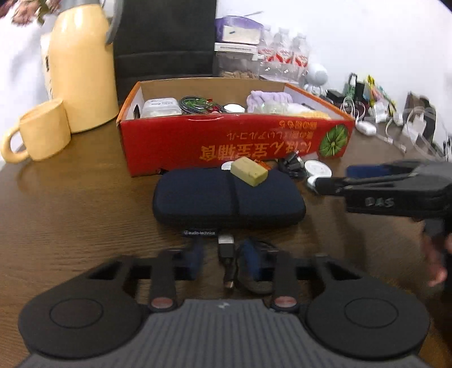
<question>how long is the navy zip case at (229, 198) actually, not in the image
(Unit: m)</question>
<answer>0.138 m</answer>
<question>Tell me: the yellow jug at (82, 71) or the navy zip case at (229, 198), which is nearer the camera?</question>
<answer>the navy zip case</answer>
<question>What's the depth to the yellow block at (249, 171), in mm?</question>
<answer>194 mm</answer>
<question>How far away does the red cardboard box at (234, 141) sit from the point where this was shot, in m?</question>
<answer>0.236 m</answer>
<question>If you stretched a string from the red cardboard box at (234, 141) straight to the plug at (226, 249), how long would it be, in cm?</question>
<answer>12.6 cm</answer>
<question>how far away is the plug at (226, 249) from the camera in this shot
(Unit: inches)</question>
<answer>6.3 in</answer>
